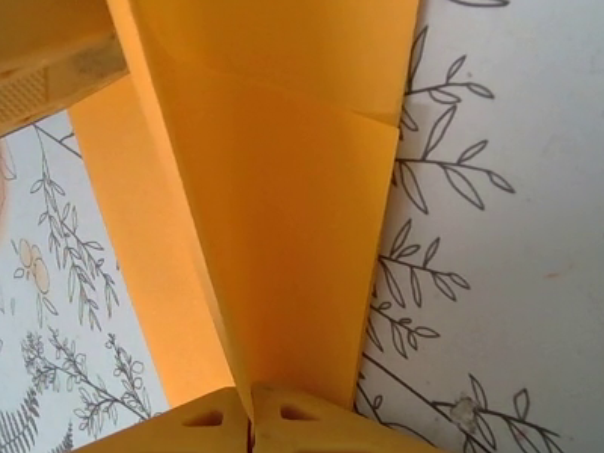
what is distance between the spot at pixel [493, 141] and the spot at pixel [181, 409]
(A) 0.05 m (B) 0.03 m (C) 0.10 m
=> (A)
How far from the spot at pixel [268, 438] is the spot at pixel [278, 402]?
=> 0.01 m
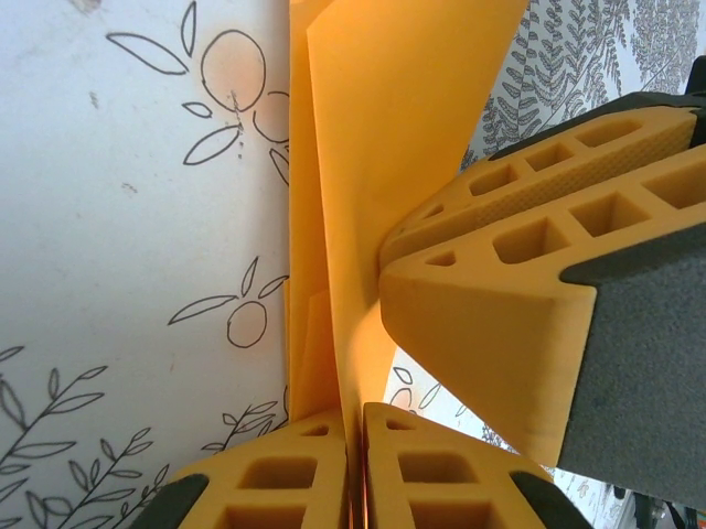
what is distance between the spot at pixel [214, 193] and the spot at pixel [359, 460]
(A) 0.03 m (B) 0.10 m (C) 0.05 m
=> (C)
How far from the spot at pixel [402, 194] is the spot at pixel [579, 138]?
(A) 0.25 m (B) 0.13 m (C) 0.04 m (D) 0.07 m
=> (C)
